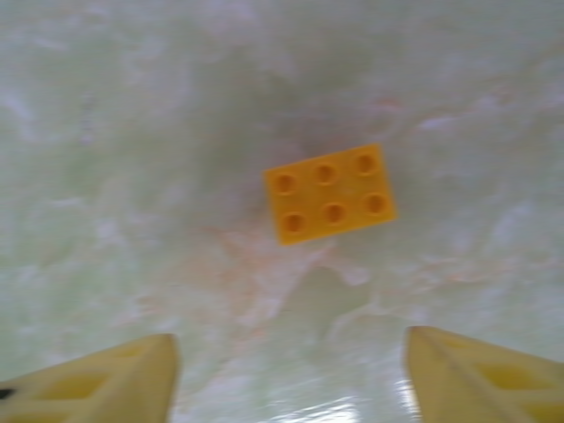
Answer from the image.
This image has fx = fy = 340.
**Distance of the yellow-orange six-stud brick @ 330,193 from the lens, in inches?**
5.4

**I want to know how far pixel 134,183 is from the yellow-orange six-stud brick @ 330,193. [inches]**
3.7

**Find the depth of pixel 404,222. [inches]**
6.1

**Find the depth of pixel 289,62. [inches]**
6.3

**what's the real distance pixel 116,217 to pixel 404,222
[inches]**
5.3

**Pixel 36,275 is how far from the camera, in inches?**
6.6

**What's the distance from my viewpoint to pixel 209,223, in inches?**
6.4

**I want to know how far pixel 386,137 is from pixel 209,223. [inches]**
3.6

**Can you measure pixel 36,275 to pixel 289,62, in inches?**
6.3

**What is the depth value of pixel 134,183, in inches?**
6.5

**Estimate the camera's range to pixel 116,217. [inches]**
6.5

